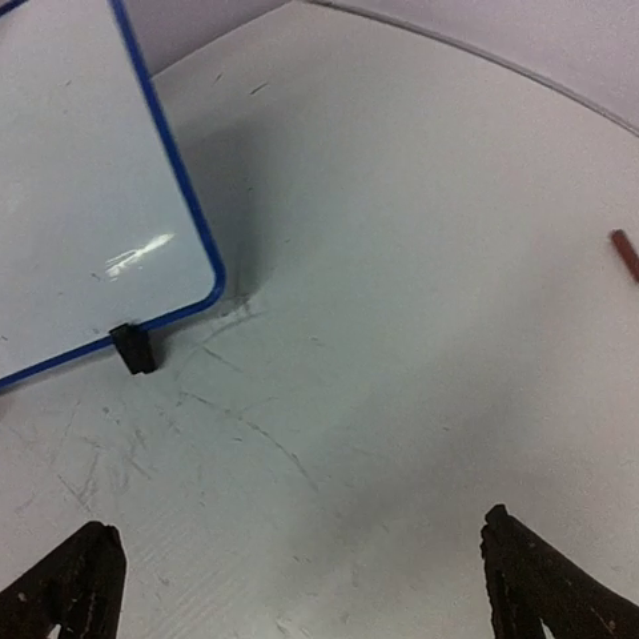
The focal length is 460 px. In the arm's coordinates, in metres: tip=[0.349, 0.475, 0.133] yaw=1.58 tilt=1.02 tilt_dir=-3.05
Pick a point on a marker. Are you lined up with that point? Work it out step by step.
Marker: at (619, 238)
Where the gripper would land if it went straight down: (343, 562)
Offset right in the picture ≈ 0.211 m
Offset up in the picture ≈ 0.181 m
Picture right, in the arm's axes = (cos(yaw), sin(yaw)) = (cos(1.58), sin(1.58)) = (-0.009, 1.000)
Picture up, in the arm's axes = (-sin(yaw), cos(yaw)) = (-1.000, -0.009)
Move = offset right × picture right + offset up × picture up = 0.211 × (-0.009, 1.000) + 0.181 × (-1.000, -0.009) = (-0.183, 0.209) m
Target = tip + move = (0.349, 0.475) + (-0.183, 0.209) = (0.166, 0.684) m
Length of the move = √((-0.183)² + 0.209²) = 0.278 m
Lined up (within 0.02 m)? 0.278 ≥ 0.02, so no
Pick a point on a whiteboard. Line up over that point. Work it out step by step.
Whiteboard: at (43, 220)
Where the gripper would land if it went straight down: (343, 562)
Offset right in the picture ≈ -0.150 m
Offset up in the picture ≈ 0.162 m
Picture right, in the arm's axes = (cos(yaw), sin(yaw)) = (cos(1.58), sin(1.58)) = (-0.009, 1.000)
Picture up, in the arm's axes = (-sin(yaw), cos(yaw)) = (-1.000, -0.009)
Move = offset right × picture right + offset up × picture up = -0.150 × (-0.009, 1.000) + 0.162 × (-1.000, -0.009) = (-0.161, -0.151) m
Target = tip + move = (0.349, 0.475) + (-0.161, -0.151) = (0.188, 0.324) m
Length of the move = √((-0.161)² + (-0.151)²) = 0.221 m
Already lined up (within 0.02 m)? 0.221 ≥ 0.02, so no
